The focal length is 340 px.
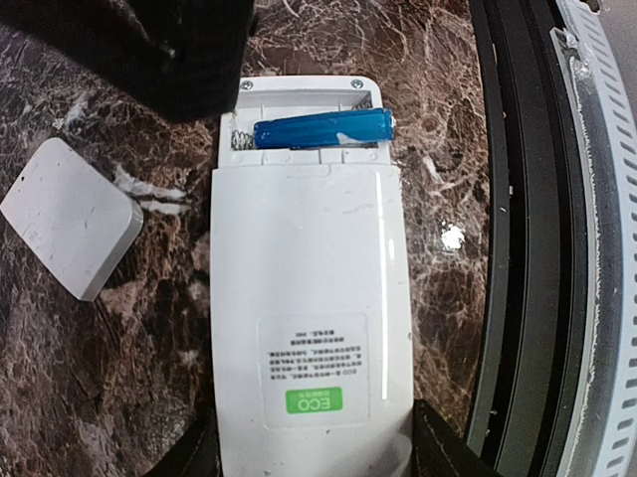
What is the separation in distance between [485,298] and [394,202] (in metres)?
0.054

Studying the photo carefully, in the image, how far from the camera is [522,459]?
10.1 centimetres

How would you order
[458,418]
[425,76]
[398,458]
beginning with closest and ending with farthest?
[398,458]
[458,418]
[425,76]

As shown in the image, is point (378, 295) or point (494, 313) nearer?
point (378, 295)

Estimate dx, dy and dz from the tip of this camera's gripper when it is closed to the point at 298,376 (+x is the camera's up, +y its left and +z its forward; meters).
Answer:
(0.019, 0.006, -0.008)

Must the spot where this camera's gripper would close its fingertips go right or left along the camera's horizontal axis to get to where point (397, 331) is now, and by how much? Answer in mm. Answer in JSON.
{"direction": "right", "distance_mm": 21}

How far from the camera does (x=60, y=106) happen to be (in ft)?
0.358

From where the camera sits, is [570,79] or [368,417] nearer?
[368,417]

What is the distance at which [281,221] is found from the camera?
9.1 cm

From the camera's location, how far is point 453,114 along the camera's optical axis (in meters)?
0.124

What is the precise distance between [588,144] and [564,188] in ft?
0.113

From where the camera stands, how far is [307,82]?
103 mm

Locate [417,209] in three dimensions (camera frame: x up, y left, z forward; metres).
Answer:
(0.011, -0.037, 0.115)

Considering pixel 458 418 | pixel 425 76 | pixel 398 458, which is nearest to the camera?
pixel 398 458

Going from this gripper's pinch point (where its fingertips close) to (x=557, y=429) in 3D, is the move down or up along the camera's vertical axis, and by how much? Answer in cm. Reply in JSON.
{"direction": "down", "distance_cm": 2.8}

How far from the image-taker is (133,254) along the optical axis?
0.336ft

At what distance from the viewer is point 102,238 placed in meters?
0.092

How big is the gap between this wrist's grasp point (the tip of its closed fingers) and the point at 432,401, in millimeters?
41

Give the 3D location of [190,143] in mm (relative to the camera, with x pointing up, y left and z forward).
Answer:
(34, 42, 111)

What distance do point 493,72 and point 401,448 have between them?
159 millimetres

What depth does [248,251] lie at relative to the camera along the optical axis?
90 mm

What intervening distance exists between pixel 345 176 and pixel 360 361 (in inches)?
2.00

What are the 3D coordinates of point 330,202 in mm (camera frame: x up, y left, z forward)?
(10, -6, 93)

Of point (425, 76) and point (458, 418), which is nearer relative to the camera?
point (458, 418)

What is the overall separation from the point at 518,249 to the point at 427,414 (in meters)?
0.075

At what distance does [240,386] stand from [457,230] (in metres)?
0.089

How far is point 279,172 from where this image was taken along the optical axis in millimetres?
94
